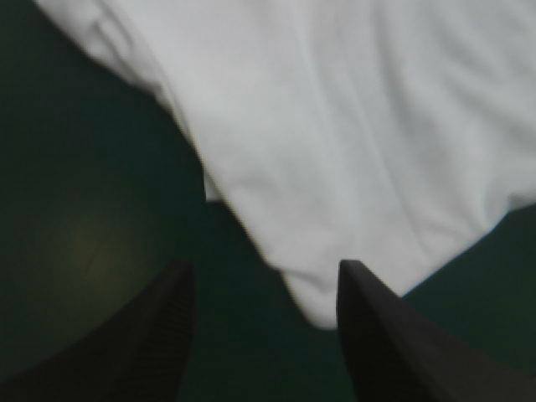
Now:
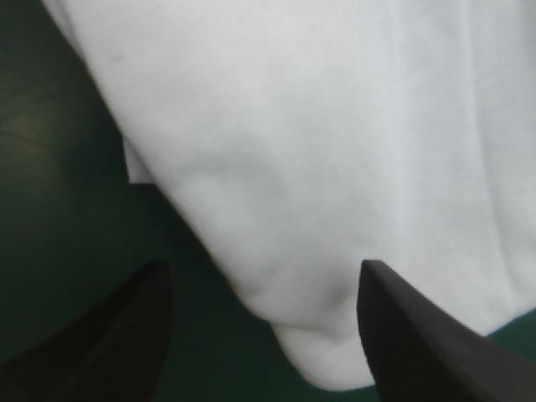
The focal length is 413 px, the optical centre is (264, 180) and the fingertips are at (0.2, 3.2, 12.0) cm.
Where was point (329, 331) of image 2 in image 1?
[316, 281]
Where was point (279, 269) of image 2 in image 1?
[282, 238]
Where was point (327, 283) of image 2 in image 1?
[311, 248]
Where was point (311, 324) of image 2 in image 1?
[305, 274]
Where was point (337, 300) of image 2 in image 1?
[319, 258]
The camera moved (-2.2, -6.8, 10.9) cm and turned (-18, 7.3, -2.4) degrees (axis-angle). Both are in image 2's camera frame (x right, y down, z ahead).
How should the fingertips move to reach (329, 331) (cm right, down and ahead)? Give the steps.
Same point in image 1: (316, 281)
Lens distortion: small
Without the rotation = (316, 281) rotated by (18, -7.3, 2.4) degrees = (261, 150)
Disparity in y = 150 - 331 = -181 px
Pixels from centre = 150 - 180 = -30 px
Depth = (focal length · move down - pixels from centre · move ahead) / disparity = (413 · (-6.8) - (-30) · 10.9) / (-181) = (-2808.4 - (-327)) / (-181) = -2481.4 / (-181) = 13.7 cm
Right of the camera = (x - centre x) · depth / focal length = (329 - 264) · 13.7 / 413 = 2.2 cm
Down from the camera = (y - centre y) · depth / focal length = (331 - 180) · 13.7 / 413 = 5.0 cm
Offset = (right, down, depth) - fingertips = (2.2, 5.0, 13.7) - (0.2, 3.2, 12.0) = (2.0, 1.8, 1.7) cm
If I closed now, would that point be between the fingertips? no
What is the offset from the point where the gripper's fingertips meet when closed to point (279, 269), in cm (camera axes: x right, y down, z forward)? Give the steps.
Same point in image 1: (282, 238)
Lens distortion: small
Without the rotation = (282, 238) rotated by (18, -7.3, 2.4) degrees = (229, 107)
Disparity in y = 107 - 269 = -162 px
Pixels from centre = 107 - 180 = -73 px
Depth = (focal length · move down - pixels from centre · move ahead) / disparity = (413 · (-6.8) - (-73) · 10.9) / (-162) = (-2808.4 - (-795.7)) / (-162) = -2012.7 / (-162) = 12.4 cm
Right of the camera = (x - centre x) · depth / focal length = (279 - 264) · 12.4 / 413 = 0.5 cm
Down from the camera = (y - centre y) · depth / focal length = (269 - 180) · 12.4 / 413 = 2.7 cm
Offset = (right, down, depth) - fingertips = (0.5, 2.7, 12.4) - (0.2, 3.2, 12.0) = (0.3, -0.5, 0.4) cm
If I closed now, would that point be between the fingertips? maybe
